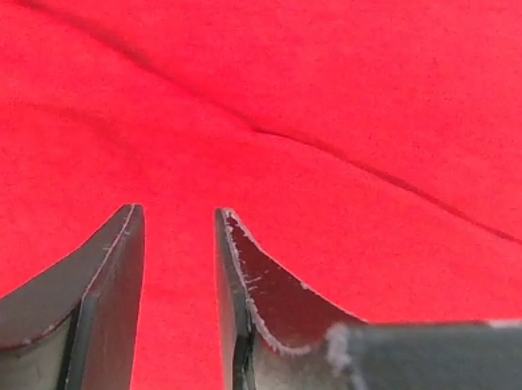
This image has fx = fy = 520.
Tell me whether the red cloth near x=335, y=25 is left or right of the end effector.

Right, no doubt.

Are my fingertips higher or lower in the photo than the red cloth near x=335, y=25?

In the photo, the fingertips appear lower than the red cloth near x=335, y=25.

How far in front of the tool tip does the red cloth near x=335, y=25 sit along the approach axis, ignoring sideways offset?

Approximately 0.079 metres.

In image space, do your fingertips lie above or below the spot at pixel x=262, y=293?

The fingertips appear above the spot at pixel x=262, y=293 in the picture.

